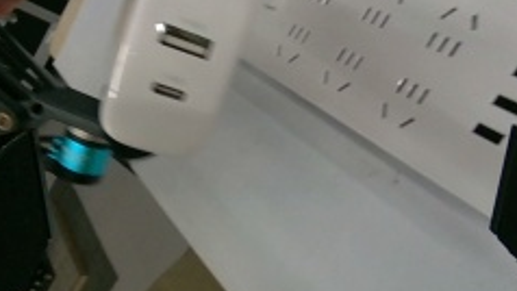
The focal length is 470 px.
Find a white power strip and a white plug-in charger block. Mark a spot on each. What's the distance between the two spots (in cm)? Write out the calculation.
White power strip: at (433, 59), depth ≈ 22.0 cm
White plug-in charger block: at (187, 16), depth ≈ 11.4 cm
Offset across the image ≈ 10.8 cm
Depth offset = 22.0 − 11.4 = 10.6 cm
Total distance = √(offset across the image² + depth offset²) = √(10.8² + 10.6²) = 15.1 cm
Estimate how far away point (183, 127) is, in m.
0.124
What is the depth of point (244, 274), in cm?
30.1
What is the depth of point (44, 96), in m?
0.142
